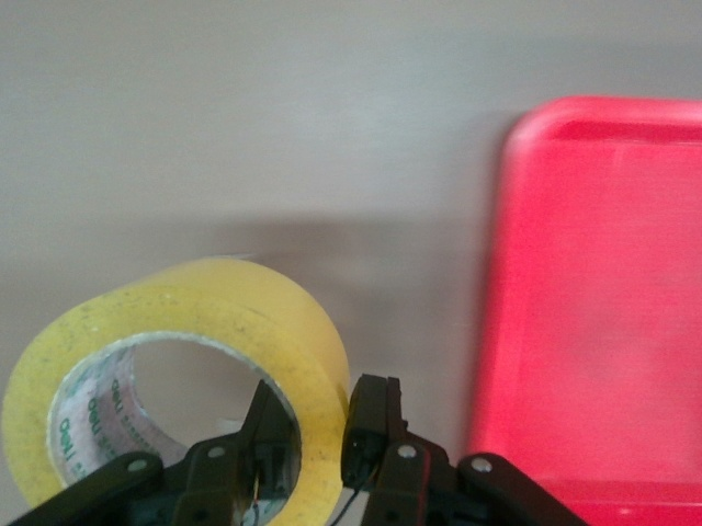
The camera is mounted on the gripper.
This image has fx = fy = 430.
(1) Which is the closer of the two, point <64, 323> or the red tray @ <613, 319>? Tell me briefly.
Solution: Of point <64, 323> and the red tray @ <613, 319>, nearest the camera position is point <64, 323>.
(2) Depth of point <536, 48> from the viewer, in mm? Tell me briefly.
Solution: Point <536, 48> lies at roughly 271 millimetres from the camera.
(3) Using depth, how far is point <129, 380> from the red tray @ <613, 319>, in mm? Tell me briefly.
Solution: The distance of point <129, 380> from the red tray @ <613, 319> is about 315 millimetres.
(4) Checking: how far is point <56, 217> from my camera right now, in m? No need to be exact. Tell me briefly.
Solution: Along the camera's viewing axis, point <56, 217> is 0.29 metres out.
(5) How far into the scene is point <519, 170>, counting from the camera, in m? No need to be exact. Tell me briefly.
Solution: Seen from the camera, point <519, 170> lies at a depth of 0.26 metres.
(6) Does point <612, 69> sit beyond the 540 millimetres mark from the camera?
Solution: No
